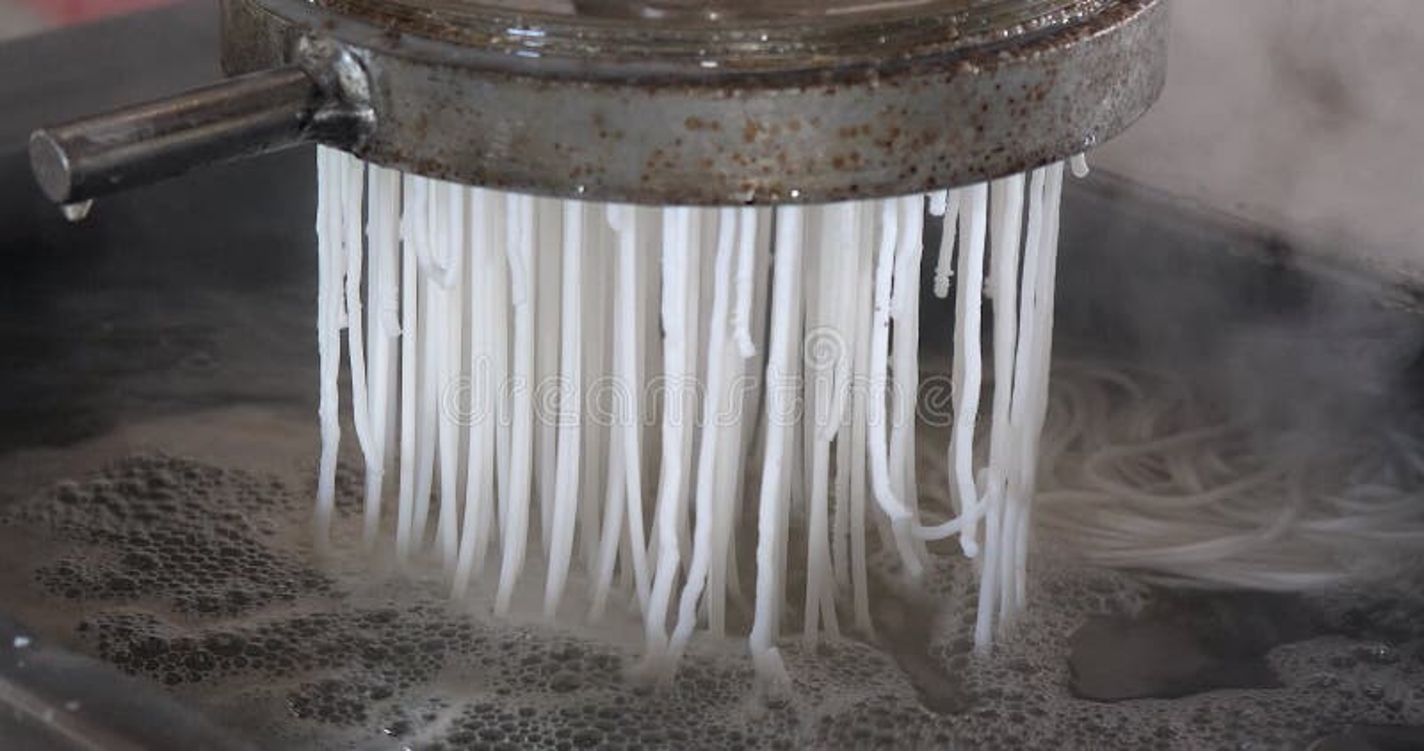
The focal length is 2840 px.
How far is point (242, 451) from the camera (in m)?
0.74
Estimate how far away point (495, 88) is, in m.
0.54
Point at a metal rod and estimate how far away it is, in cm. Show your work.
Position in the image: (177, 134)
Edges: (34, 173), (326, 98)
Apparent size = √((326 − 34)² + (173 − 98)²) = 301 px
True size ≈ 5.5 cm
Depth = focal length × true size / apparent size = 2840 × 5.5 / 301 = 51.9 cm
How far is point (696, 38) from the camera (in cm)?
53.9
